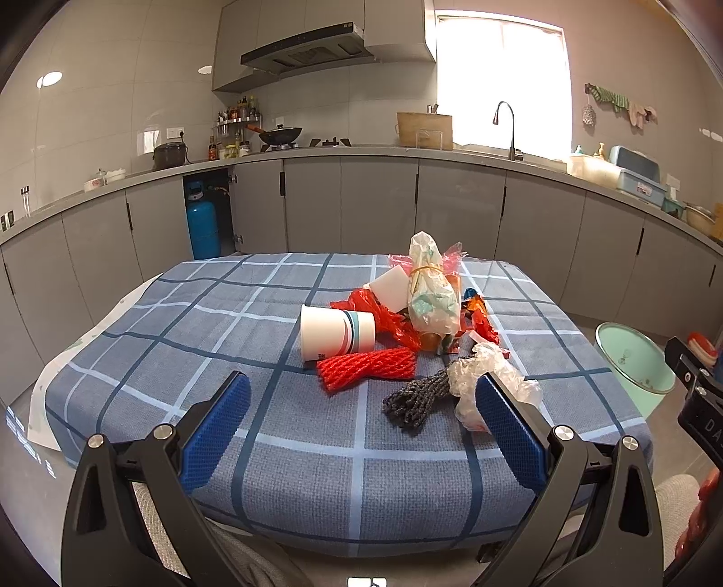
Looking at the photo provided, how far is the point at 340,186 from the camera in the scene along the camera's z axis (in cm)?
144.8

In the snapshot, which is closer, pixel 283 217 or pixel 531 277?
pixel 531 277

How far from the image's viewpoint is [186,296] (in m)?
0.467

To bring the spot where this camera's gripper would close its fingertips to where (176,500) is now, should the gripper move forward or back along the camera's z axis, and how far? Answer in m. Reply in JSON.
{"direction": "back", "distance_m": 0.091}

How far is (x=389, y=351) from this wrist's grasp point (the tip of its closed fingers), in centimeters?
18.4

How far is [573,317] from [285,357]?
1549mm

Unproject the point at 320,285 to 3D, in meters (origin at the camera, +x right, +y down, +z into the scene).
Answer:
(-0.080, -0.021, 0.526)

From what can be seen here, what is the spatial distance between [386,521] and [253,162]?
190.3cm

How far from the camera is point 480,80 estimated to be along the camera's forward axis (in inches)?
50.92

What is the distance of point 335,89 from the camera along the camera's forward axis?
65.97 inches

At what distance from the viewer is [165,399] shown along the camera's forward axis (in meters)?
0.252

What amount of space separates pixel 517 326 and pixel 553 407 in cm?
17.6

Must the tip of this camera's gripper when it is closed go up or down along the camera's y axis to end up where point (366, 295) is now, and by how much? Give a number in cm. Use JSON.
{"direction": "up", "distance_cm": 3.6}

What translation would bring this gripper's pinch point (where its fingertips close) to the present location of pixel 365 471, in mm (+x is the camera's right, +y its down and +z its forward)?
(3, 117, 77)

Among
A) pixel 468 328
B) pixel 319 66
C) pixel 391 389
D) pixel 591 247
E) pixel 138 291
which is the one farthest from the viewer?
pixel 319 66

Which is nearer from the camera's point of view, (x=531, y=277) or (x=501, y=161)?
(x=501, y=161)

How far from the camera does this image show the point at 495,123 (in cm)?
119.1

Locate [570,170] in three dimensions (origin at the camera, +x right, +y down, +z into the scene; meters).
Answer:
(1.146, -0.699, 1.097)

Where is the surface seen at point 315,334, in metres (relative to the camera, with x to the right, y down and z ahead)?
(-0.053, 0.042, 0.310)

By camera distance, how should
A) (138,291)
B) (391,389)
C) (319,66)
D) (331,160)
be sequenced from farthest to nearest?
1. (319,66)
2. (331,160)
3. (138,291)
4. (391,389)

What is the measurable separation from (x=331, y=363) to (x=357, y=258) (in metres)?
0.383

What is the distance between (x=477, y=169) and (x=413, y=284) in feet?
3.535

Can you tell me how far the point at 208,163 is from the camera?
1.438 metres

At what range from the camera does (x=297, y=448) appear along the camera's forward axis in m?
0.227

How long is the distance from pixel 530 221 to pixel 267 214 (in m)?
1.555

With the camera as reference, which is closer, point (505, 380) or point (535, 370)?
point (505, 380)

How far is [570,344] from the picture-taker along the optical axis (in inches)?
14.04
